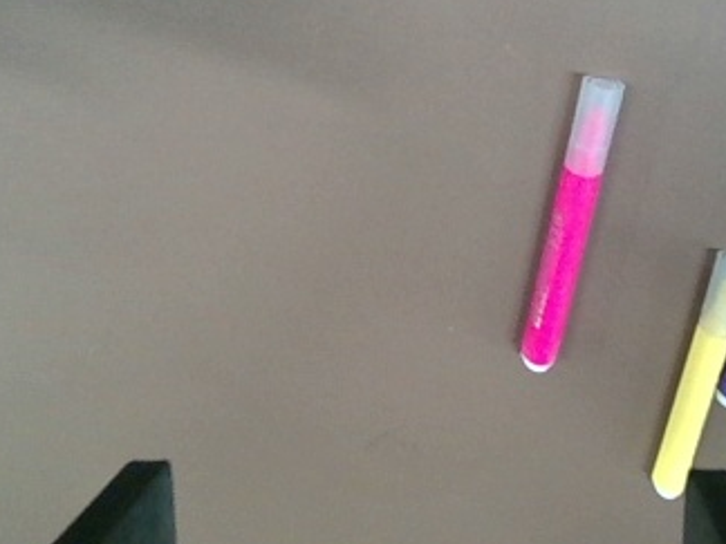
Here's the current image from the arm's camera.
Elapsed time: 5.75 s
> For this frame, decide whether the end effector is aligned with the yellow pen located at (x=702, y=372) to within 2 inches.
no
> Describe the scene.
A wrist camera looks down at a plain grey-brown surface with a pink marker and a yellow marker lying on the right side. A small part of another dark object shows at the right edge, beside the yellow marker. Two dark gripper fingers are visible at the bottom corners.
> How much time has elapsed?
The elapsed time is 5.75 s.
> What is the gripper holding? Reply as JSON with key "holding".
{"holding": null}
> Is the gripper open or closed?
The gripper is open, with its fingers wide apart.
